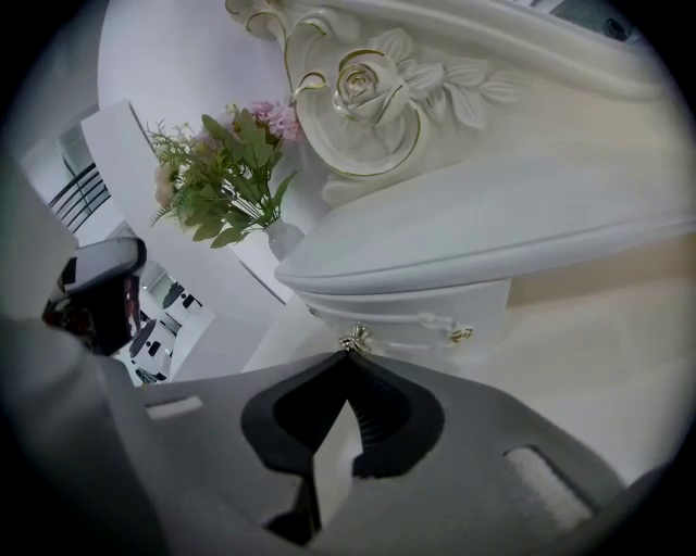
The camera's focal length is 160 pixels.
Prompt: Checking: how far is the surface at x=443, y=237 from my camera right now?
Response: 66 mm from the camera.

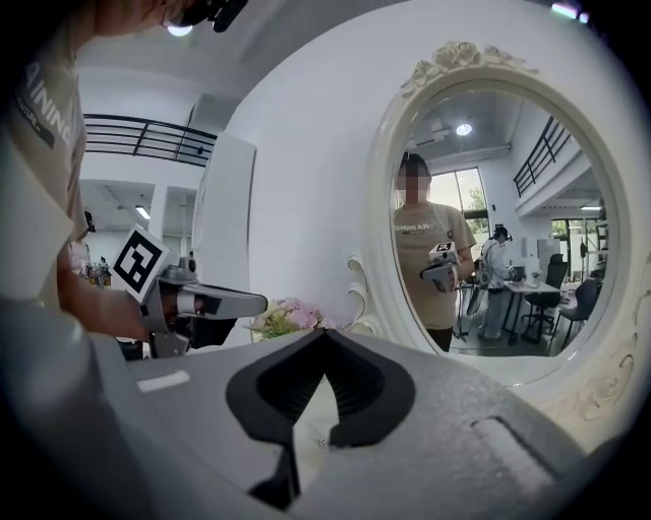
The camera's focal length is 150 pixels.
Prompt: Checking: how far is the surface at x=466, y=284 from my camera right now?
Response: 194 mm from the camera.

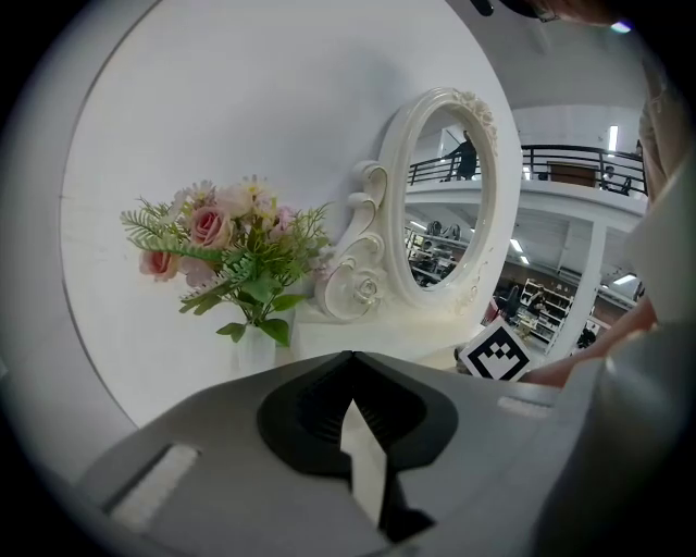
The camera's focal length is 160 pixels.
Prompt: Checking: how far is the surface at x=386, y=312 from my camera right now?
Response: 394 mm from the camera.

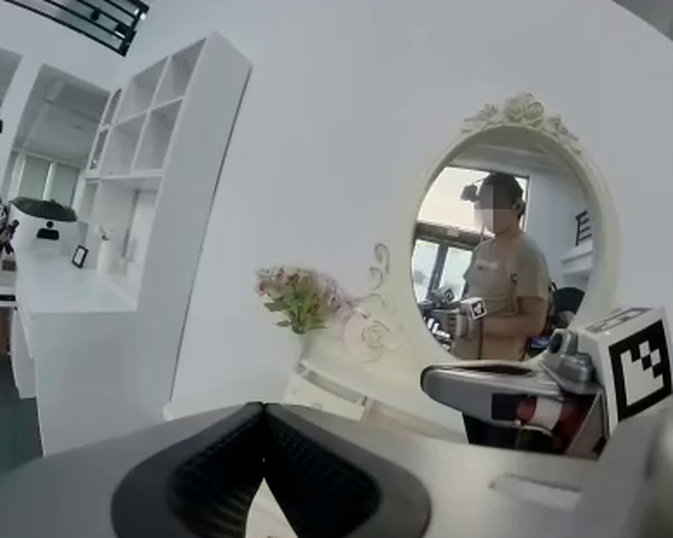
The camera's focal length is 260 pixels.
Prompt: Checking: how far is the surface at x=132, y=331 from my camera right now?
Response: 719 mm from the camera.

